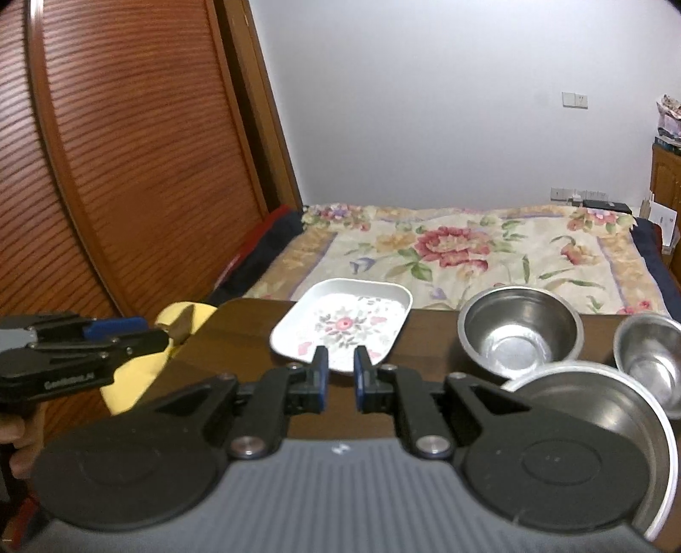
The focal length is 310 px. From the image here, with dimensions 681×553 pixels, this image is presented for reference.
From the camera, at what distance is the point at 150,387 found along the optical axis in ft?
1.19

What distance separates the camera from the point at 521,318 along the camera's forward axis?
0.31m

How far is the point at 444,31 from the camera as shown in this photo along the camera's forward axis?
131.2 cm

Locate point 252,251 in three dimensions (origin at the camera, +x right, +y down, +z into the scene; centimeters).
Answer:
(-32.3, -10.0, 110.0)

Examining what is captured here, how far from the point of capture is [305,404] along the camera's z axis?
97mm

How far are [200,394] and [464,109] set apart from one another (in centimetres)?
195.7

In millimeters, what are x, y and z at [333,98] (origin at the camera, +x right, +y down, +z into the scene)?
(-54, -1180, 1819)

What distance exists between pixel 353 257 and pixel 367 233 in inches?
7.19

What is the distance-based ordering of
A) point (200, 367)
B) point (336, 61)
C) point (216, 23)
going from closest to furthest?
point (200, 367)
point (216, 23)
point (336, 61)

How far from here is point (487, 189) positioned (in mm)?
1786

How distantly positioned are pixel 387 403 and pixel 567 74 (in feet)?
6.68

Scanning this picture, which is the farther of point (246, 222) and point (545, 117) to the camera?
point (545, 117)

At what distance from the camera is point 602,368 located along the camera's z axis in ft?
0.58

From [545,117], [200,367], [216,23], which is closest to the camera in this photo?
[200,367]

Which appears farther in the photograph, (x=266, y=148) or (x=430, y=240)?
(x=266, y=148)

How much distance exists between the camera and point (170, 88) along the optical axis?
2.460ft

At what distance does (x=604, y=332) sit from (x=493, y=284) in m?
0.54

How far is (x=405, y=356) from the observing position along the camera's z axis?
32.9 cm

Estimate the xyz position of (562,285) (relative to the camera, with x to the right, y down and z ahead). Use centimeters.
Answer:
(60.6, 1.7, 71.5)

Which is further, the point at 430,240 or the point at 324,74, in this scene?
the point at 324,74

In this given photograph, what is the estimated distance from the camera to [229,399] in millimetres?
82

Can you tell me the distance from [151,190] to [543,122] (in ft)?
6.39

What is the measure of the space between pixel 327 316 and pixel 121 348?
275mm
